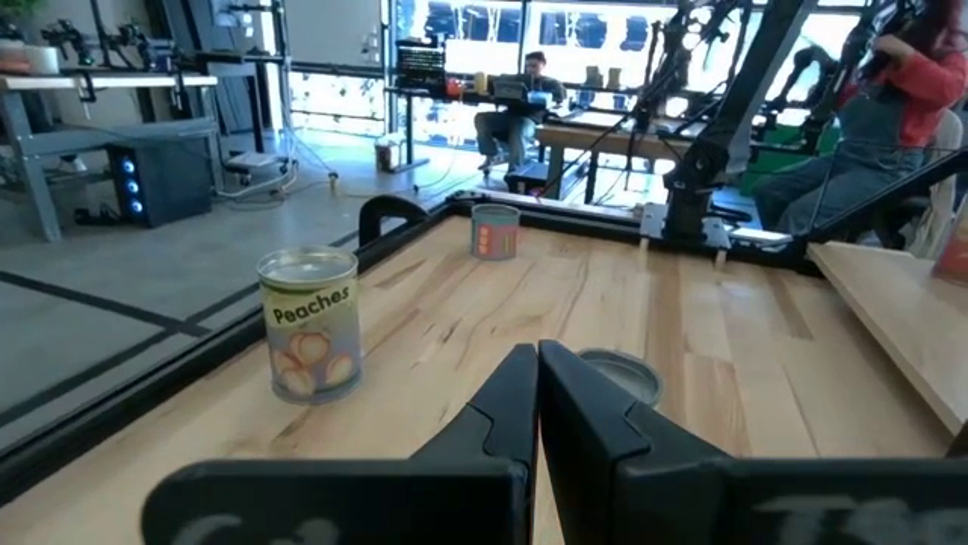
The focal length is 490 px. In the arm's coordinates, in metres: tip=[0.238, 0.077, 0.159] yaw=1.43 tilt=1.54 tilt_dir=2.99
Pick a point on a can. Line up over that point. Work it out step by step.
Can: pixel (307, 274)
Spot straight below the gripper: below the picture
Offset right in the picture ≈ -0.129 m
Offset up in the picture ≈ 0.218 m
Picture right, in the arm's axes = (cos(yaw), sin(yaw)) = (cos(1.43), sin(1.43)) = (0.140, 0.990)
Picture up, in the arm's axes = (-sin(yaw), cos(yaw)) = (-0.990, 0.140)
Move = offset right × picture right + offset up × picture up = -0.129 × (0.140, 0.990) + 0.218 × (-0.990, 0.140) = (-0.234, -0.097) m
Goal = tip + move = (0.238, 0.077) + (-0.234, -0.097) = (0.004, -0.020) m
Length of the move = √((-0.234)² + (-0.097)²) = 0.253 m
Already lined up (within 0.02 m)? 0.253 ≥ 0.02, so no
